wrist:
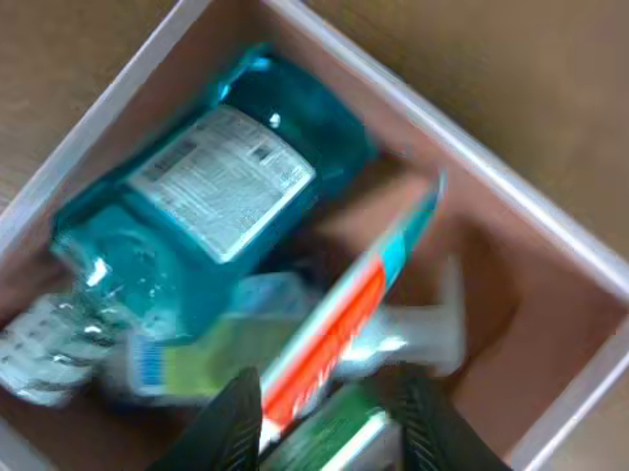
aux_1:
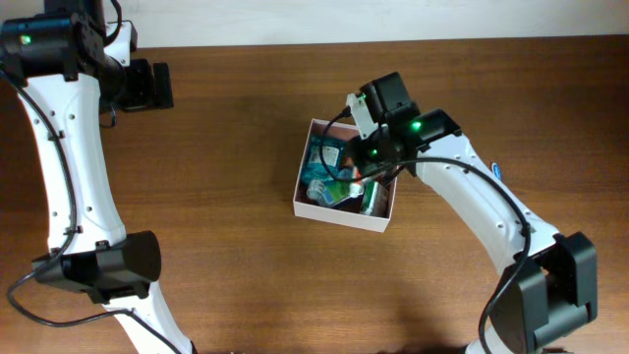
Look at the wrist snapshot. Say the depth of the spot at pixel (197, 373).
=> ~18.7 centimeters
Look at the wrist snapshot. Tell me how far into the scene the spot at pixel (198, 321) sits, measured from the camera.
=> ~17.0 centimeters
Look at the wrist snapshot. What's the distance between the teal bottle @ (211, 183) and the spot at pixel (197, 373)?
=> ~8.3 centimeters
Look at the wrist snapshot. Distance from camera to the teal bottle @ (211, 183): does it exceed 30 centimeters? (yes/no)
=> no
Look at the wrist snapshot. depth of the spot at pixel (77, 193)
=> ~16.9 centimeters
